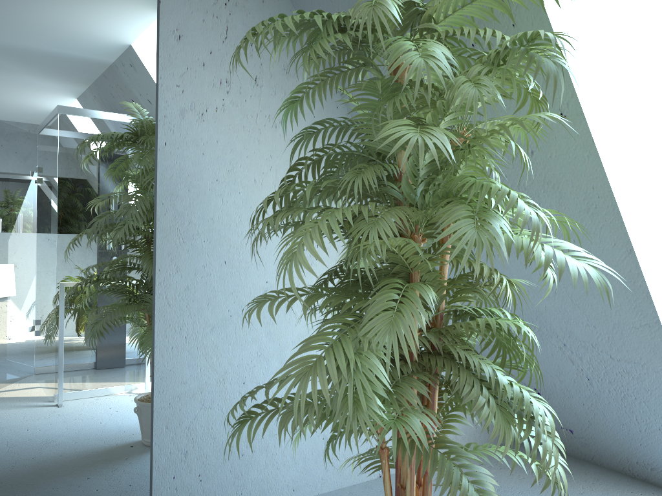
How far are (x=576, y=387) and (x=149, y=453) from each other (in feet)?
6.51

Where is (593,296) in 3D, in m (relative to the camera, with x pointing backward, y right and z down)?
(-2.34, 1.07, 0.20)

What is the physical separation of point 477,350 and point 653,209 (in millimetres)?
1349

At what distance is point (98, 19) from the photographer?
2.10 metres

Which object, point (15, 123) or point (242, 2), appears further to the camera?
point (242, 2)

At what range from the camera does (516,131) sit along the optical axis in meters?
1.74

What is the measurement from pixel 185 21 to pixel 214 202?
719 mm

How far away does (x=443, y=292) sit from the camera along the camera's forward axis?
1492mm

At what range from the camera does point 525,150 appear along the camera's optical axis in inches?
83.9

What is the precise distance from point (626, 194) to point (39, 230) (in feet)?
6.78

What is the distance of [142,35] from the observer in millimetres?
2185

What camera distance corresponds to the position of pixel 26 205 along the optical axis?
1.97m

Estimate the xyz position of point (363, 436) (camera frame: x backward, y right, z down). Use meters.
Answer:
(-2.80, 0.16, 0.92)

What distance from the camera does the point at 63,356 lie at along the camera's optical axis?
6.71 ft

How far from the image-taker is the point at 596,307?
7.77 ft

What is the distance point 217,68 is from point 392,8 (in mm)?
1375

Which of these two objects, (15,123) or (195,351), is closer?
(15,123)

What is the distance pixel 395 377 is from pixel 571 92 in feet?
3.69

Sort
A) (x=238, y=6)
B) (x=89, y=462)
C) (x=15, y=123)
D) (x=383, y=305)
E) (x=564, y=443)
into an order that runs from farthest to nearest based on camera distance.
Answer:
1. (x=564, y=443)
2. (x=238, y=6)
3. (x=89, y=462)
4. (x=15, y=123)
5. (x=383, y=305)

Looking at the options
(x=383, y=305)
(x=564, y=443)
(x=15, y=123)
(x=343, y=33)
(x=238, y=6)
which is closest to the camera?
(x=383, y=305)

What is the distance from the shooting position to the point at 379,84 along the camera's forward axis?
1305 millimetres

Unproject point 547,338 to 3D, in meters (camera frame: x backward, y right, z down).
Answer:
(-2.72, 1.03, 0.43)

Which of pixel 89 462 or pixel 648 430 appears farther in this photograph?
pixel 648 430
